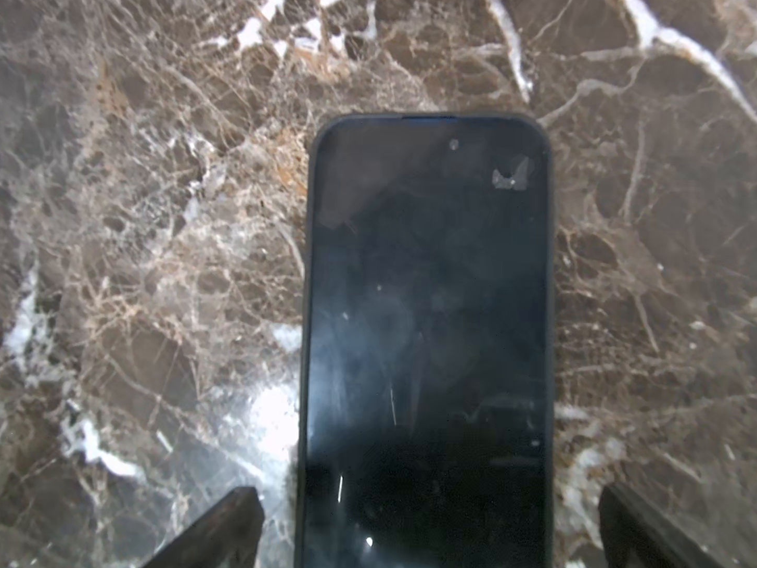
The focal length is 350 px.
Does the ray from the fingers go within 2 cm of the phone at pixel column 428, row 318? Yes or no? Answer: No.
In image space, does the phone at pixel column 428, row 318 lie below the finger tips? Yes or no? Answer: No.
